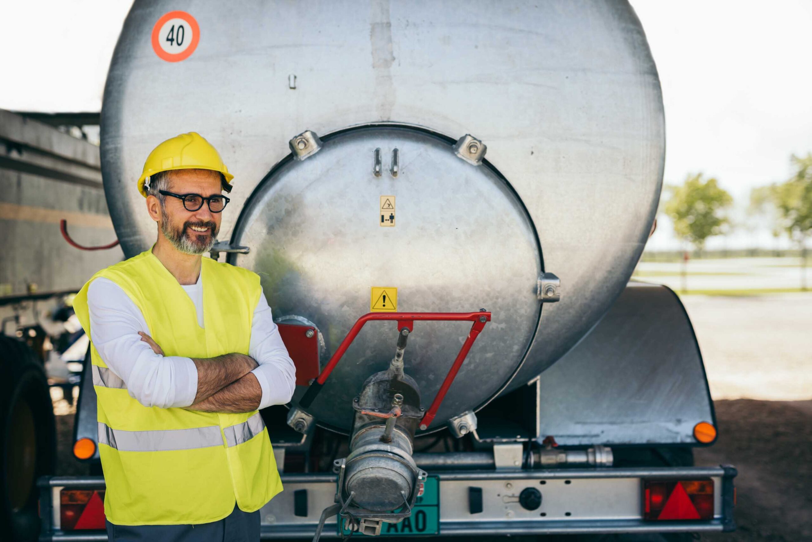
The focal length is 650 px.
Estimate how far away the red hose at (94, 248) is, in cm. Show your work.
Edge pixels: (59, 222), (118, 245)
True span ≈ 23.7 cm
Apparent span = sqrt((118 - 59)^2 + (245 - 222)^2) = 63 px
Distance from the camera = focal length * true span / apparent span = 650 * 23.7 / 63 = 244.5 cm
